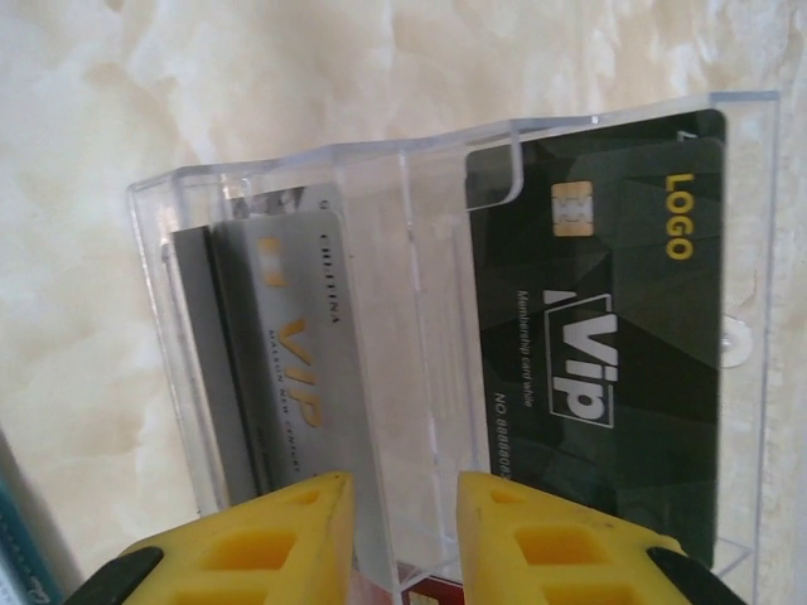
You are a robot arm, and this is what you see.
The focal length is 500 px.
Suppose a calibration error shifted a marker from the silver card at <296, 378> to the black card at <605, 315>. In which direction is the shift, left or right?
right
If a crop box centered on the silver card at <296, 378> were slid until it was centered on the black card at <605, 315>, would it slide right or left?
right
